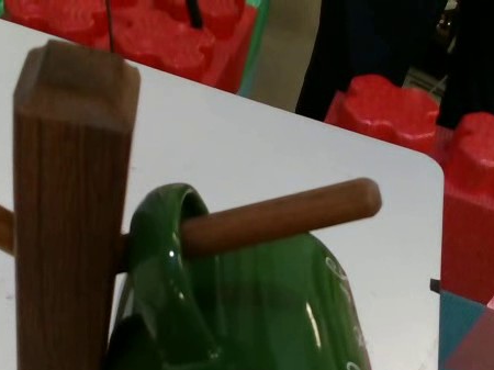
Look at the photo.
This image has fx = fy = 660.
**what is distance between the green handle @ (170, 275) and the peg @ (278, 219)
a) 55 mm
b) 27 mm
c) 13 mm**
b

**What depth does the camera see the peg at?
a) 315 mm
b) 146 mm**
b

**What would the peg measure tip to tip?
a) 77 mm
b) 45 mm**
b

